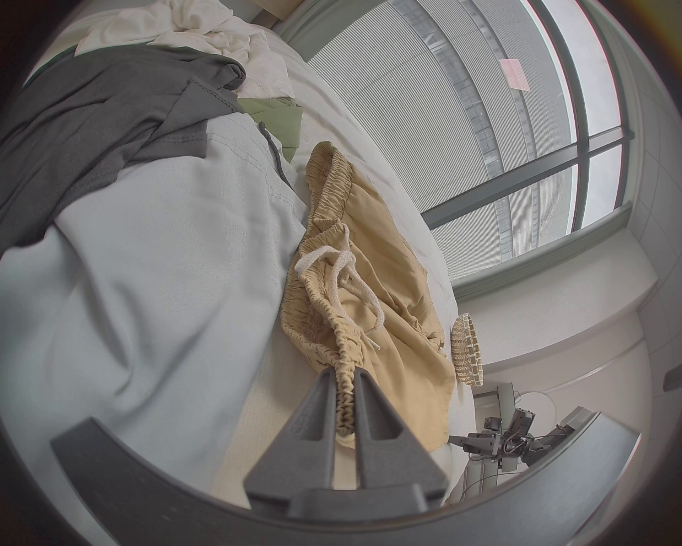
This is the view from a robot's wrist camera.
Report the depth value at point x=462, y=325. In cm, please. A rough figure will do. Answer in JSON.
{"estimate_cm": 54}
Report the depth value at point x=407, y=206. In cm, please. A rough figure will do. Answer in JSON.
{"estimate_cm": 78}
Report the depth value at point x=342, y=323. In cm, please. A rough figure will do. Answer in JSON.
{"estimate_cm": 10}
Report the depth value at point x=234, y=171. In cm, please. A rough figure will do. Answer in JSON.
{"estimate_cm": 10}
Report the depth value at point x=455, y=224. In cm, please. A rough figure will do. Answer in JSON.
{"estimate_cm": 137}
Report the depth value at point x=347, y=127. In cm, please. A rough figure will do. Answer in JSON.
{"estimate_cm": 49}
